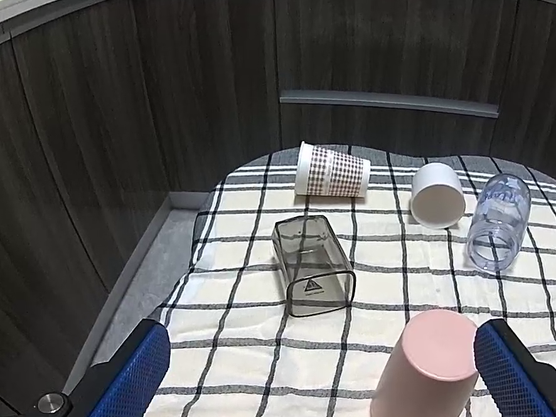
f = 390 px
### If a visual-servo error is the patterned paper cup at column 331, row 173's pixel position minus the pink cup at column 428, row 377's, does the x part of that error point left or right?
left

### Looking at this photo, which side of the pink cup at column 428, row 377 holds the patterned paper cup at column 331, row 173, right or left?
left

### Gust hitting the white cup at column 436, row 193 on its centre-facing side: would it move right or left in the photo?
right

